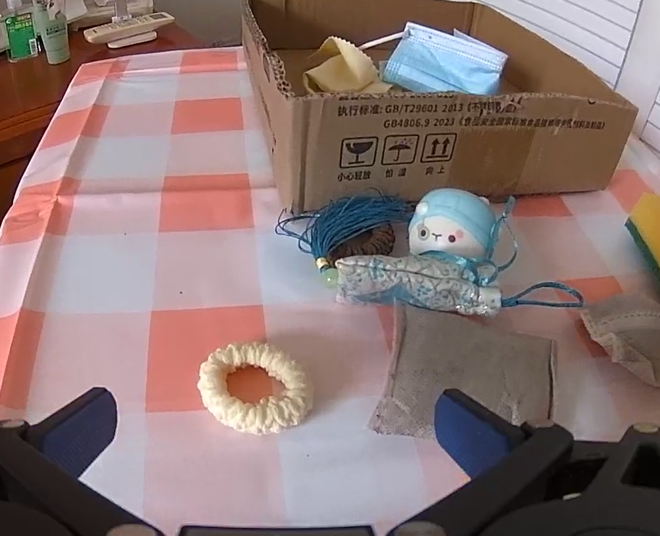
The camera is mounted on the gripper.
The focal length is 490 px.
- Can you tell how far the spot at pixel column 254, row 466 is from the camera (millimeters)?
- I'd estimate 179 mm.
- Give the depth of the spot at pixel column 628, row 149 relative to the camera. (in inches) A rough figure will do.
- Approximately 16 in.
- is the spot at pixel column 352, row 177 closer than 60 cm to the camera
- Yes.
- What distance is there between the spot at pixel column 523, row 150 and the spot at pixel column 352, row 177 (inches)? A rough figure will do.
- ~4 in
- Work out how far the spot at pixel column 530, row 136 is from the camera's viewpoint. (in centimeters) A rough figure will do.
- 28 cm, roughly.
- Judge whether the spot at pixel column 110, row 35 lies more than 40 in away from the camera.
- No.
